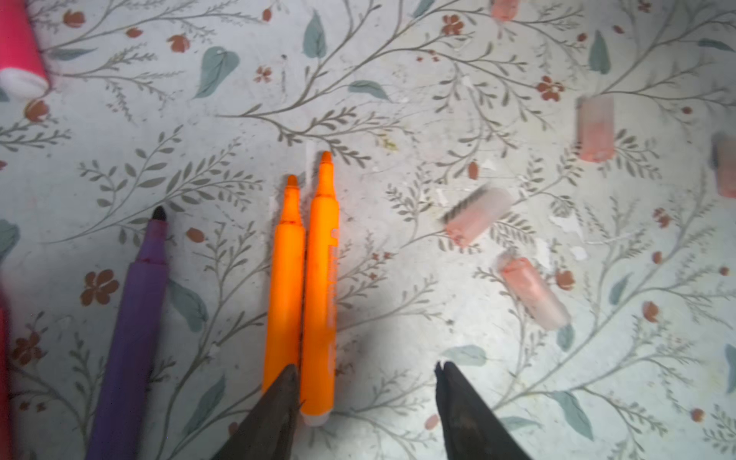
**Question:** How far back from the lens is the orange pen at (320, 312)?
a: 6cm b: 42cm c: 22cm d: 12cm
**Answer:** d

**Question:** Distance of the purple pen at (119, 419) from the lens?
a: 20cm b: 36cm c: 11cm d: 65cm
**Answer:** c

